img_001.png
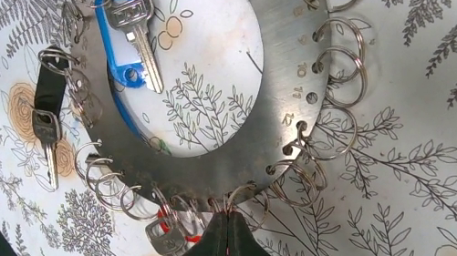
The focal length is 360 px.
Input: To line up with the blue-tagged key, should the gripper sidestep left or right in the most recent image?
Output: Left.
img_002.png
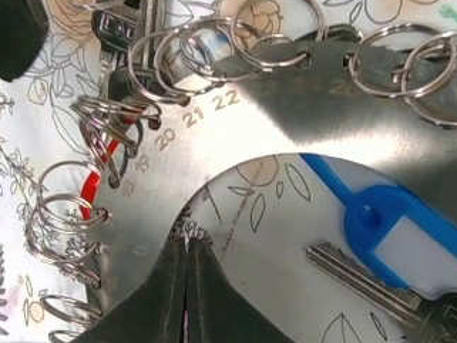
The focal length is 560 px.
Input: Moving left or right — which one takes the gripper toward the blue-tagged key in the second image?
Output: Right.
